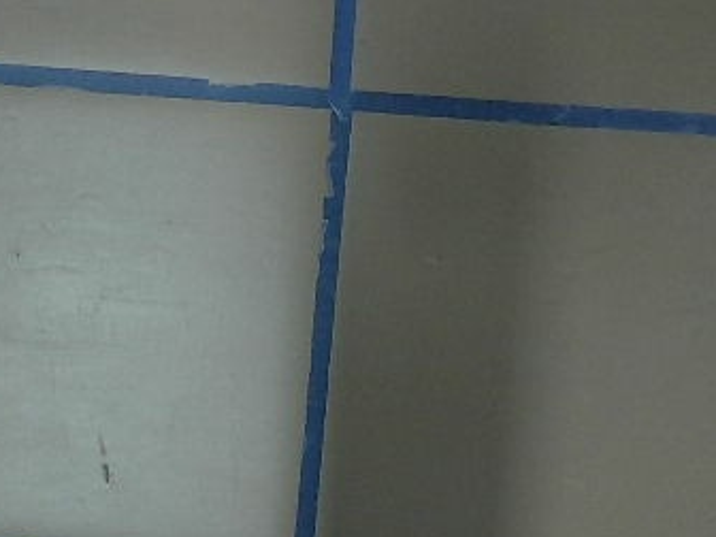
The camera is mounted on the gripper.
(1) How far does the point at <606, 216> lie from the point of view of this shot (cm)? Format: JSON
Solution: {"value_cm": 49.1}
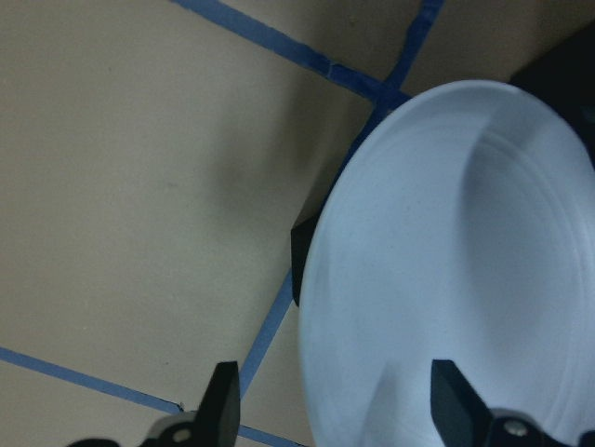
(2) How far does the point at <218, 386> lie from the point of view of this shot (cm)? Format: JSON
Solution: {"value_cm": 13.3}
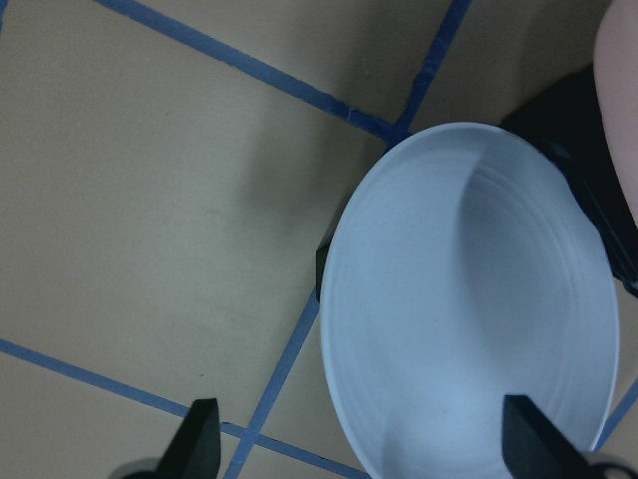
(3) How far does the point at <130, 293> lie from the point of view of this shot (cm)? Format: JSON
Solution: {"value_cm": 30.4}
